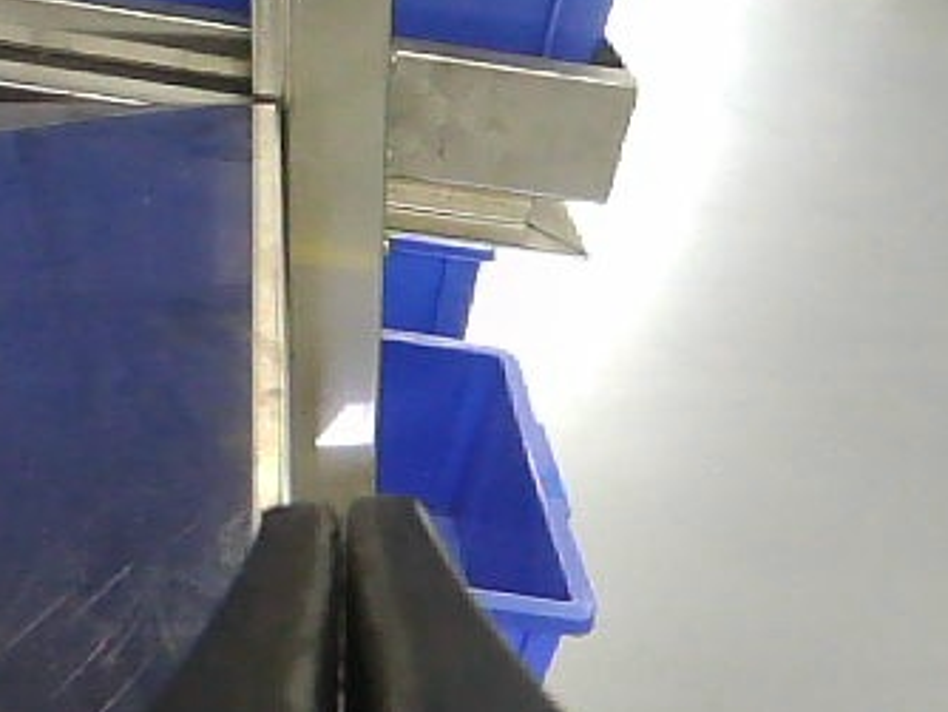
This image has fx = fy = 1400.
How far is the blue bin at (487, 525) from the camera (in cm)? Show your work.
Physical size ≈ 31.2 cm
Edges: (413, 335), (544, 670)
Size in the image = √((544 - 413)² + (670 - 335)²) = 360 px
Depth = focal length · physical size / size in the image = 1400 · 31.2 / 360 = 121.3 cm
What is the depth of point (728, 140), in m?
2.742
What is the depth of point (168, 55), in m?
0.688
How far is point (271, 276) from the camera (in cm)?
50.6
